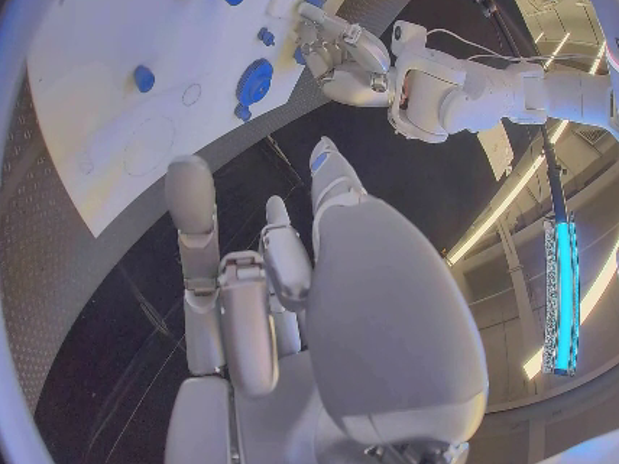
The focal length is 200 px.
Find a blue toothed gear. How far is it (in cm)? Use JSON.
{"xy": [255, 81], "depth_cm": 22.3}
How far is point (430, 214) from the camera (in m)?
1.12
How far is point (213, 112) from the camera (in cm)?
21.2
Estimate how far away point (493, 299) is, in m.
2.12
